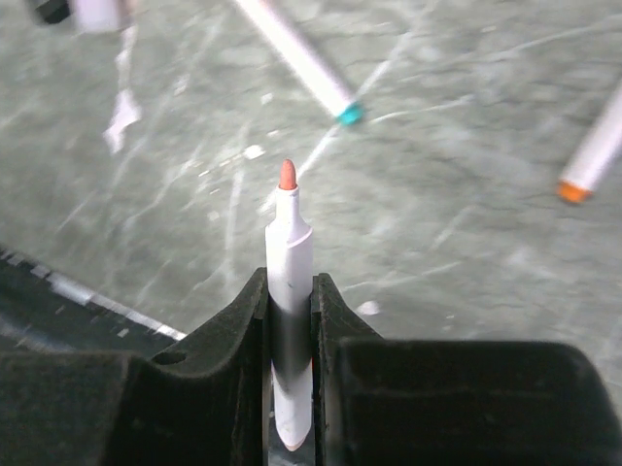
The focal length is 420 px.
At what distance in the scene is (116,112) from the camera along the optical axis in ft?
0.789

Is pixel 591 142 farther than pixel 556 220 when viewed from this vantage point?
No

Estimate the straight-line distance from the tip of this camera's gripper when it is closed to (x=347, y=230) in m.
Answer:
0.082

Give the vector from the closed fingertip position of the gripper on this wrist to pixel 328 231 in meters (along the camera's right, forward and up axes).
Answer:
(0.014, 0.079, 0.019)

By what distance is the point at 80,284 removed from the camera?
294mm

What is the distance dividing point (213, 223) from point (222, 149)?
4.4 centimetres

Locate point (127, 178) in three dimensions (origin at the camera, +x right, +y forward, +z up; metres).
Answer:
(-0.110, 0.253, 0.033)

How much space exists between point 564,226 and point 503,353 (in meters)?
0.191

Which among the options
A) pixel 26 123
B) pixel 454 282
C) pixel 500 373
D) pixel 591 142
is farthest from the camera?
pixel 26 123

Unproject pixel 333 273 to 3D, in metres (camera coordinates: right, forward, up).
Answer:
(0.013, 0.236, -0.022)

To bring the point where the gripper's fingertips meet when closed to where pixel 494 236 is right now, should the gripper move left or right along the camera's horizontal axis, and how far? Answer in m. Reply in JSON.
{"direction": "right", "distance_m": 0.094}

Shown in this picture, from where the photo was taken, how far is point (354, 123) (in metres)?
0.206

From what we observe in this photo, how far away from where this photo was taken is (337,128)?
0.686 feet

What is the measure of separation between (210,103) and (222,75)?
16 mm

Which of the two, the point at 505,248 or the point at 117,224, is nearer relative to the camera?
the point at 505,248

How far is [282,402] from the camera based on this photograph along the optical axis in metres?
0.136

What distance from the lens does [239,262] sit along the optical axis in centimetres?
25.1

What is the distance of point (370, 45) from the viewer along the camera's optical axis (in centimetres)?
19.2

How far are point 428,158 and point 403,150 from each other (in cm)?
1.2

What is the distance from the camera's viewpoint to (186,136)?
0.766ft

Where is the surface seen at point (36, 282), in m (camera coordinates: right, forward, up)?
(-0.199, 0.304, -0.036)

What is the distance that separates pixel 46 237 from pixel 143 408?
0.301 meters

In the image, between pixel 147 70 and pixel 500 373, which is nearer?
pixel 500 373

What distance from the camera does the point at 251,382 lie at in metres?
0.078

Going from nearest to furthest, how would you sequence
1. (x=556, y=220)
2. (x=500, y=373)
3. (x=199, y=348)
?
(x=500, y=373) → (x=199, y=348) → (x=556, y=220)

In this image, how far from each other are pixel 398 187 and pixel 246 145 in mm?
84

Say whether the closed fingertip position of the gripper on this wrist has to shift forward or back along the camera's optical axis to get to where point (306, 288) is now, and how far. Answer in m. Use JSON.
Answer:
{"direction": "back", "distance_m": 0.033}
